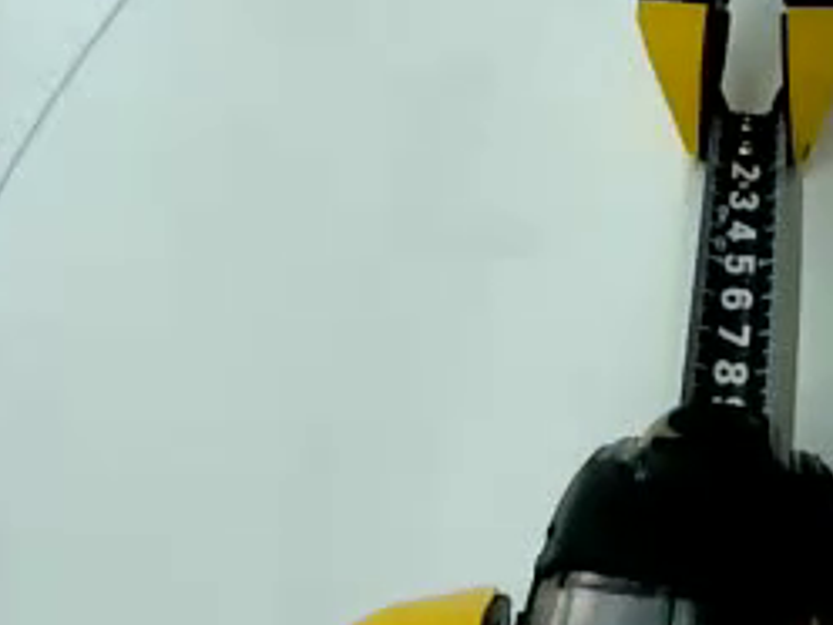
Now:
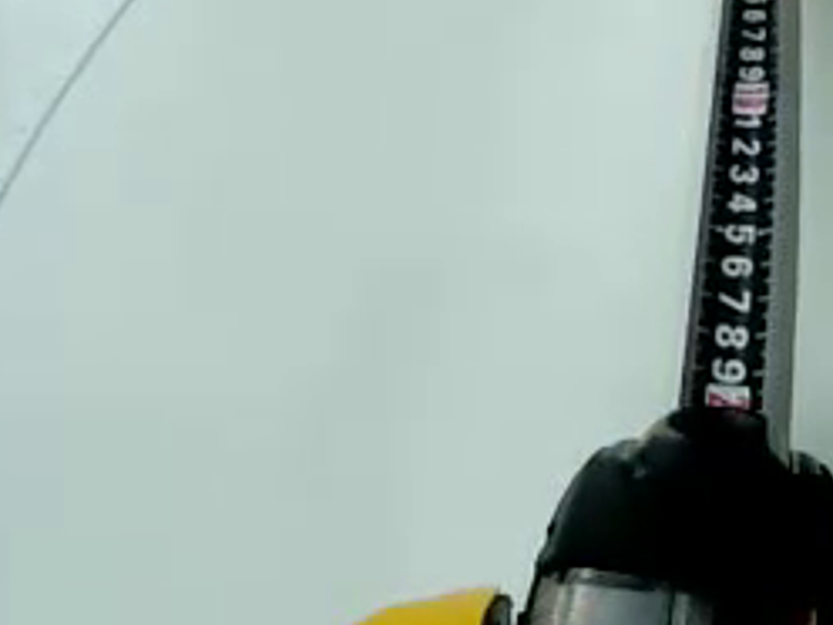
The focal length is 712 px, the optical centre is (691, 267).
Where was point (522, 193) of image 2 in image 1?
[522, 193]
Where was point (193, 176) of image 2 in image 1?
[191, 175]
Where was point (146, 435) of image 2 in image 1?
[144, 434]
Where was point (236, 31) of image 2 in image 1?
[235, 30]
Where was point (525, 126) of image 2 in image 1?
[525, 126]
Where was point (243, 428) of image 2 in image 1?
[242, 428]
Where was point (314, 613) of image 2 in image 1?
[313, 613]
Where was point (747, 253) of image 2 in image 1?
[746, 255]
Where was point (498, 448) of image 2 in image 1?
[498, 448]
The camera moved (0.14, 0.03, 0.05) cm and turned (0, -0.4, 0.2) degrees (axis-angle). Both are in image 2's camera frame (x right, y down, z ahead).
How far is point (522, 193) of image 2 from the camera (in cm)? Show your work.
Same point in image 1: (522, 193)
Lens distortion: small
Without the rotation = (522, 193) rotated by (0, 0.4, -0.2) degrees = (527, 194)
Parallax in x = 527 - 522 = 5 px, too small to triangulate
Depth by eye ~ 22.4 cm
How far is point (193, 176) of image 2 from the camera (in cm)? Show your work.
Same point in image 1: (191, 175)
Lens distortion: too large to triangulate
Depth by eye ~ 24.3 cm
